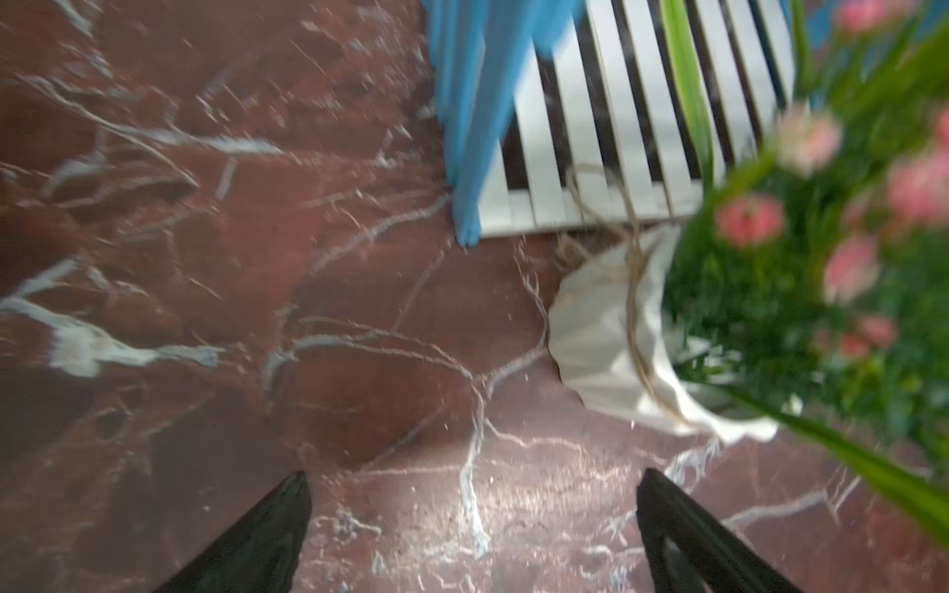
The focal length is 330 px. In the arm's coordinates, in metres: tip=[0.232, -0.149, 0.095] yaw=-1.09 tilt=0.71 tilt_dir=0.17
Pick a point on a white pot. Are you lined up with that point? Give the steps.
White pot: pixel (588, 312)
Where the gripper would land if lowered straight down: (434, 429)
Offset right in the image ≈ 0.064 m
Offset up in the image ≈ 0.053 m
Image right, in the arm's axes = (cos(yaw), sin(yaw)) = (cos(-1.09), sin(-1.09)) = (0.462, -0.887)
Image up, in the arm's axes = (-sin(yaw), cos(yaw)) = (0.887, 0.462)
Move = offset right × image right + offset up × image up = 0.064 × (0.462, -0.887) + 0.053 × (0.887, 0.462) = (0.077, -0.032) m
Target = tip + move = (0.232, -0.149) + (0.077, -0.032) = (0.309, -0.181) m
Length of the move = √(0.077² + (-0.032)²) = 0.083 m
Lined up (within 0.02 m)? 0.083 ≥ 0.02, so no
